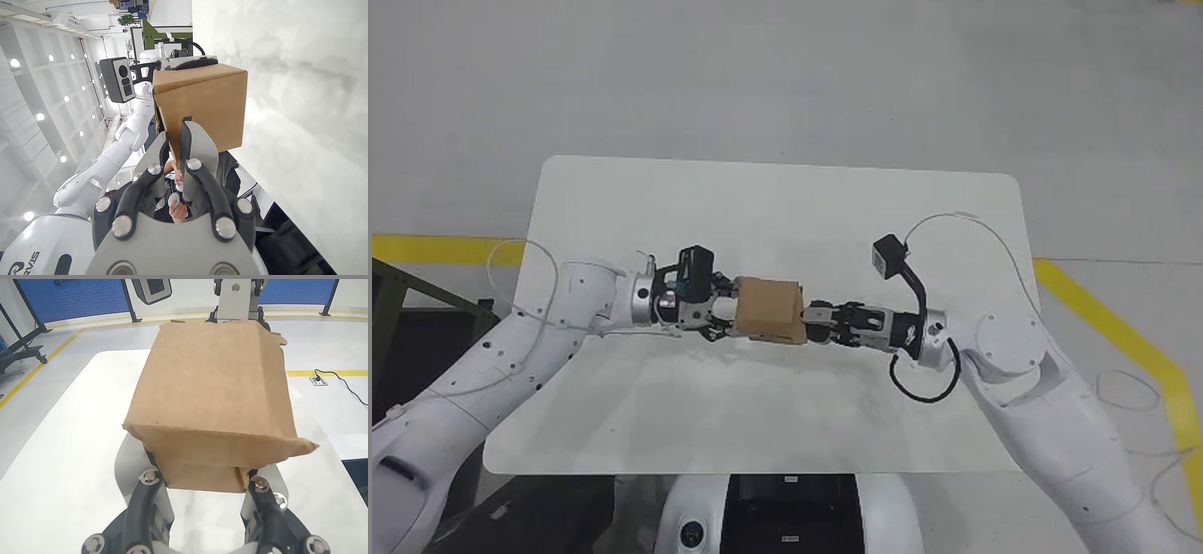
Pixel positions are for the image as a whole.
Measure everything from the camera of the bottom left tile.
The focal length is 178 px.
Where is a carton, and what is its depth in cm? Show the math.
Pixel: (209, 391)
Endpoints: (128, 431), (287, 382)
Size in pixels = √((287 - 128)² + (431 - 382)²) = 166 px
Actual size ≈ 7.6 cm
Depth = focal length · actual size / size in pixels = 178 · 7.6 / 166 = 8.1 cm
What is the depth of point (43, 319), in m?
2.535
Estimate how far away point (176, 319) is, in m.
2.510
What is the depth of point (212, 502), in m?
0.258
